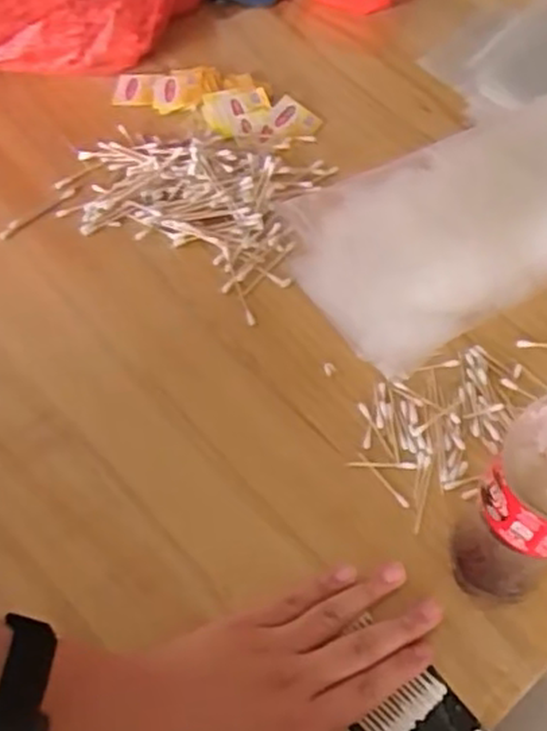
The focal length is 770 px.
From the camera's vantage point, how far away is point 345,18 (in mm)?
758

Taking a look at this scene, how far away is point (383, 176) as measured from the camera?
0.594 m

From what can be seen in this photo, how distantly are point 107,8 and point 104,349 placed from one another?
31.6 cm

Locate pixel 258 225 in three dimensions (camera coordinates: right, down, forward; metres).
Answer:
(-0.012, -0.111, 0.611)

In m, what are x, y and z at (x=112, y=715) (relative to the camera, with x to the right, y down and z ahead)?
(-0.080, 0.175, 0.392)

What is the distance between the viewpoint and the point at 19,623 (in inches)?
15.56

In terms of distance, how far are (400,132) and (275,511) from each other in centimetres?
36.7

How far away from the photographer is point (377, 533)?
0.493m

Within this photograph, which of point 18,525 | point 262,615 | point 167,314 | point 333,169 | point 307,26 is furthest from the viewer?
point 307,26

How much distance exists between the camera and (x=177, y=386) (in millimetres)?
561

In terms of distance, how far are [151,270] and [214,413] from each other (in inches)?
5.31

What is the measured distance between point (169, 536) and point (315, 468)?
0.105 metres

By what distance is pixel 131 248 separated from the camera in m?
0.619

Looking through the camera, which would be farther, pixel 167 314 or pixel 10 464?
pixel 167 314

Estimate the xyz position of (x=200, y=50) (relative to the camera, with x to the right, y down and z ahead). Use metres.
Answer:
(-0.069, -0.303, 0.748)

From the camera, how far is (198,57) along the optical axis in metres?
0.743

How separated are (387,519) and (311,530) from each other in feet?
0.164

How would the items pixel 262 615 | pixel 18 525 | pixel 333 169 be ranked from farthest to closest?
pixel 333 169 > pixel 18 525 > pixel 262 615

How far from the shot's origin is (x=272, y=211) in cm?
61.8

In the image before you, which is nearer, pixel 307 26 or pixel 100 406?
pixel 100 406

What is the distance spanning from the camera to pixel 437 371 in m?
0.550

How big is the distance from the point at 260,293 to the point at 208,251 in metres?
0.056

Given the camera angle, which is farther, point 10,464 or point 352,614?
point 10,464
